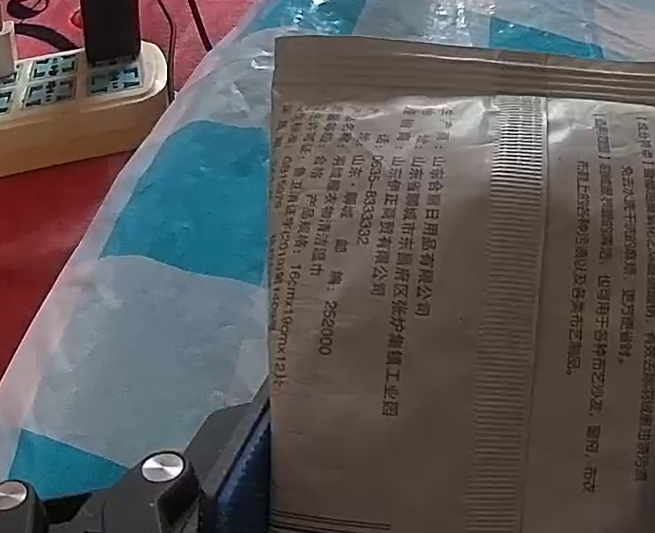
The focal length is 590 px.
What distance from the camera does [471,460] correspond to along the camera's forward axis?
0.087 m

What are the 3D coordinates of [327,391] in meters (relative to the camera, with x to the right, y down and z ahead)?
(-0.001, 0.020, 0.094)

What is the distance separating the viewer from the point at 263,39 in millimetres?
212

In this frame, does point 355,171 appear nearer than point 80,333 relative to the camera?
Yes

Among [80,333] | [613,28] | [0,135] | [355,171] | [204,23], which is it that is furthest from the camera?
[204,23]

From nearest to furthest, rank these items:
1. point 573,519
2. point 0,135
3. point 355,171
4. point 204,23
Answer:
1. point 573,519
2. point 355,171
3. point 0,135
4. point 204,23

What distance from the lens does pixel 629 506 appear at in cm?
8.1

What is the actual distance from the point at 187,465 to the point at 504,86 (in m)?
0.090

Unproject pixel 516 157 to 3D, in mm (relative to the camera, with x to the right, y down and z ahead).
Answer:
(33, -19, 98)

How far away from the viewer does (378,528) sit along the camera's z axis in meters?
0.088

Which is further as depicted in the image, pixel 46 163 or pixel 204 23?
pixel 204 23

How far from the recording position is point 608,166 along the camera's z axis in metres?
0.094

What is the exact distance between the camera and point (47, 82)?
1.040 ft

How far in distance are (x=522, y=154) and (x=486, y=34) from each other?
161 mm

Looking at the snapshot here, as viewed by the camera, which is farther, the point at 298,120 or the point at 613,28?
the point at 613,28

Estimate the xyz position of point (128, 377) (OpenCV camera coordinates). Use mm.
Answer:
(-51, 28, 140)

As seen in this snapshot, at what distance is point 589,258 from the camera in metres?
0.090

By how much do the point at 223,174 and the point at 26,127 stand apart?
18.5 cm

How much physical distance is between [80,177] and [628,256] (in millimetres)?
292

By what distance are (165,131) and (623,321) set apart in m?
0.165

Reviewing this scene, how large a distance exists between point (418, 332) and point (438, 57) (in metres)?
0.057

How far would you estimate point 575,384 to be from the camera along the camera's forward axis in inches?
3.42

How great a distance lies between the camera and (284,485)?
0.093 metres
